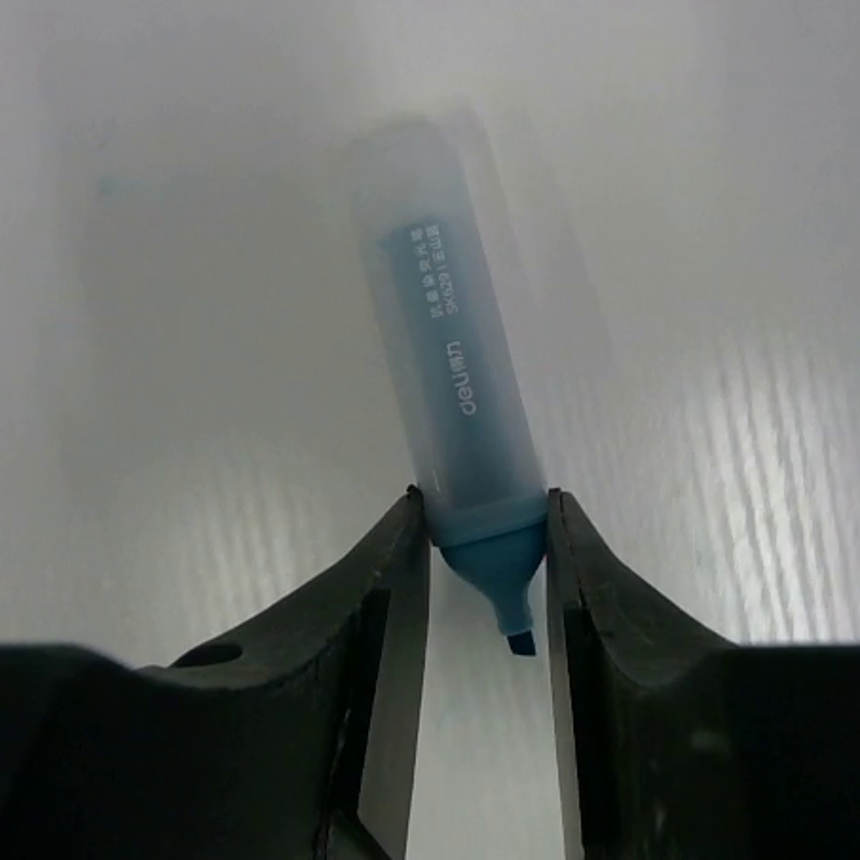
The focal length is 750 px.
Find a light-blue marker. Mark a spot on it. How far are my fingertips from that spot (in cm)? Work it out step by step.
Where the fingertips would meet: pixel (490, 509), depth: about 14.9 cm
Light-blue marker: pixel (481, 483), depth: about 13.8 cm
Ahead = object depth - fingertip depth = 13.8 - 14.9 = -1.1 cm
Right of the fingertips: about -0.1 cm
Down from the fingertips: about -0.6 cm
Total distance = sqrt(ahead^2 + right^2 + down^2) = sqrt((-1.1)^2 + (-0.1)^2 + (-0.6)^2) = 1.3 cm
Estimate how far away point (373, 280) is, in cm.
15.6
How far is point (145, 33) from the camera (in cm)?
15.2
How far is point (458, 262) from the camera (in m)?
0.145
